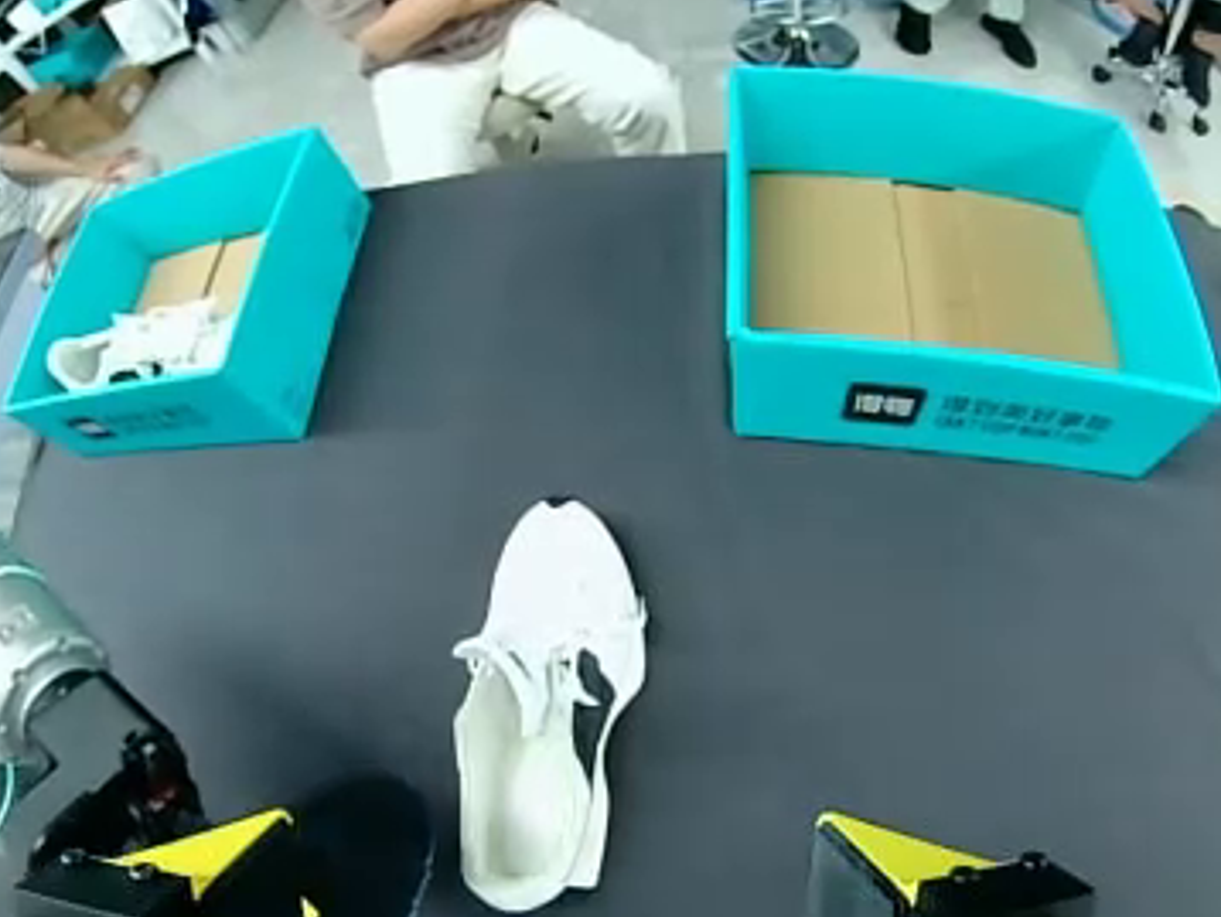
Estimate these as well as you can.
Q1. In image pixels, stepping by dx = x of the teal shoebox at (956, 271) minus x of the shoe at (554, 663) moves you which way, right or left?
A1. right

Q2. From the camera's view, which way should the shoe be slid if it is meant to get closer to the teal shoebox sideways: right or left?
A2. right

